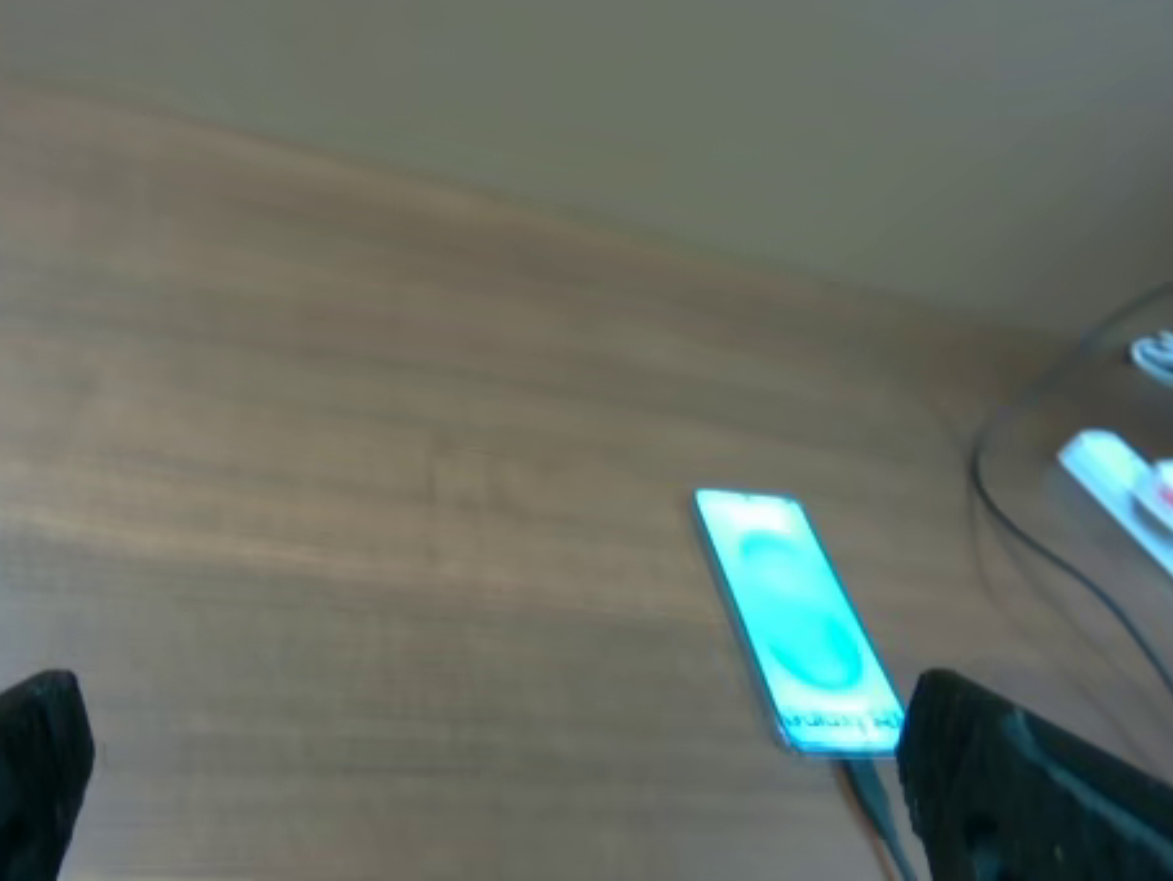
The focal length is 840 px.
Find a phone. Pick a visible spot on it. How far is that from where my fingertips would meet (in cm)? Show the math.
Where the fingertips would meet: at (494, 714), depth ≈ 9.5 cm
Phone: at (838, 711), depth ≈ 36.8 cm
Forward = object depth - fingertip depth = 36.8 - 9.5 = 27.3 cm
Right of the fingertips ≈ 14.9 cm
Down from the fingertips ≈ 9.6 cm
Distance = sqrt(forward^2 + right^2 + down^2) = sqrt(27.3^2 + 14.9^2 + 9.6^2) = 32.5 cm
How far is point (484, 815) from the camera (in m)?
0.294
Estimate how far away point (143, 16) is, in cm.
55.1
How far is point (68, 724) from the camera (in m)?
0.091
